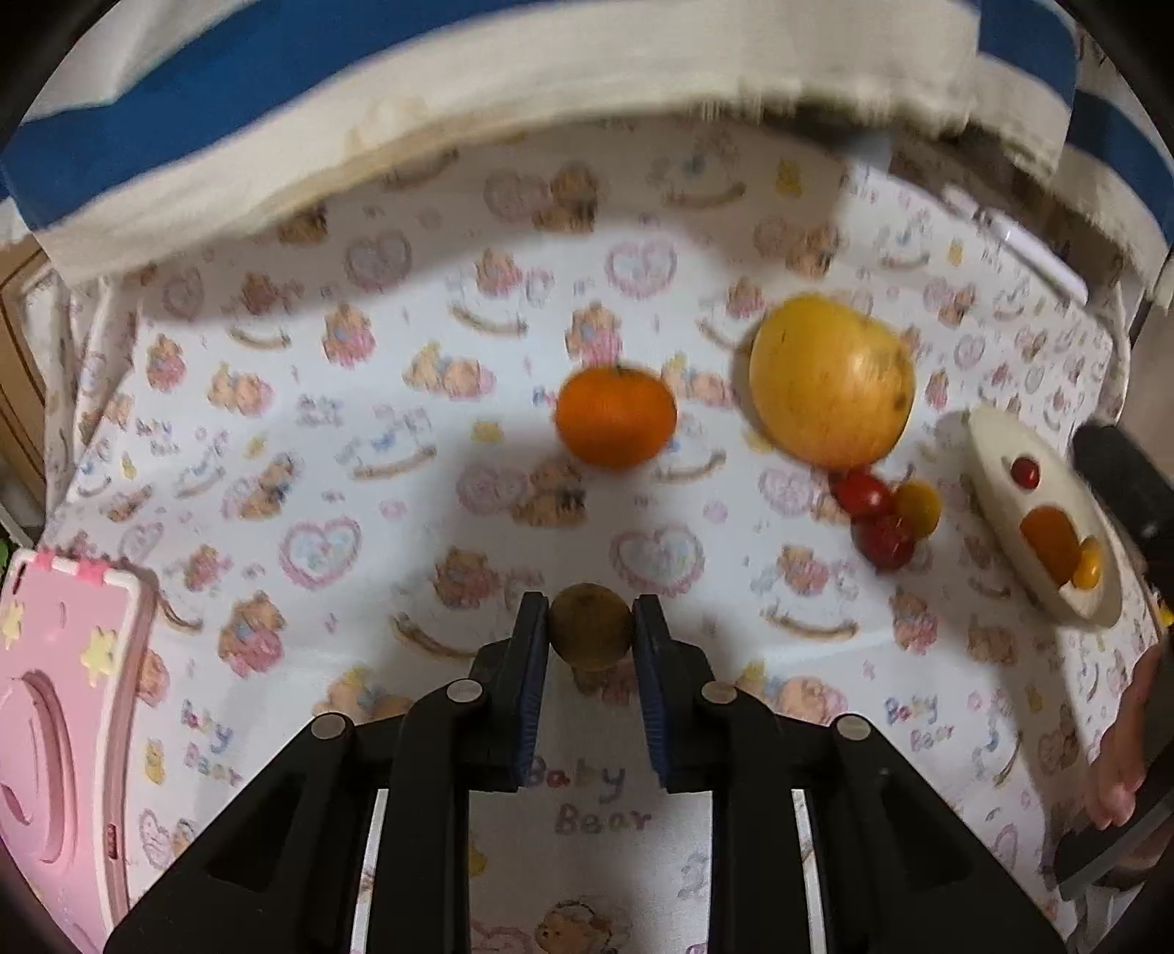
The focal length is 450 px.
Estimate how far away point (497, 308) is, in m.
0.214
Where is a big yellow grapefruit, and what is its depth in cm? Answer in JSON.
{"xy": [833, 379], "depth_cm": 16.5}
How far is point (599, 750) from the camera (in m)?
0.119
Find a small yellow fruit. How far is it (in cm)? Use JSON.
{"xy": [592, 632], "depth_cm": 11.0}
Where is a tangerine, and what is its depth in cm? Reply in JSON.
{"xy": [614, 417], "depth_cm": 17.1}
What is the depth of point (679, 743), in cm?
6.8
